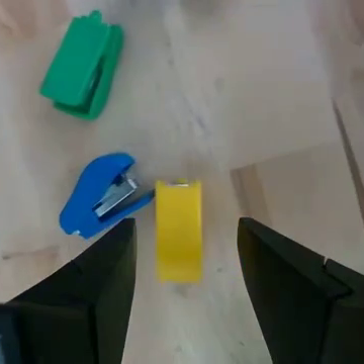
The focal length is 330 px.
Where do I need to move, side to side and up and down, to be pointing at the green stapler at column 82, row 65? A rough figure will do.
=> 2in left, 2in up
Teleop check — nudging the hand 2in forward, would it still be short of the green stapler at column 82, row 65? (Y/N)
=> N
